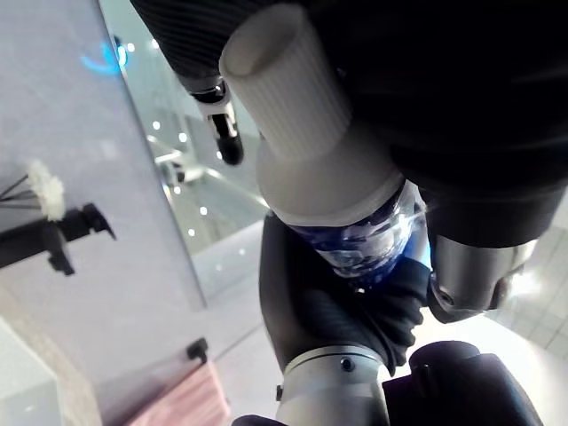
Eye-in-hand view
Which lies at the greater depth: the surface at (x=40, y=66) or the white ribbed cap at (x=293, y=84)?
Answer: the surface at (x=40, y=66)
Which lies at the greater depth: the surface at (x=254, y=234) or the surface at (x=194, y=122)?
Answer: the surface at (x=254, y=234)
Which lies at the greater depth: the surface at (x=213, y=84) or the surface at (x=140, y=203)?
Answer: the surface at (x=140, y=203)
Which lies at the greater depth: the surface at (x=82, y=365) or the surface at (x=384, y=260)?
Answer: the surface at (x=82, y=365)
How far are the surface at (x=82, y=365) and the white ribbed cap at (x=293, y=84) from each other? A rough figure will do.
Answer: 77 cm
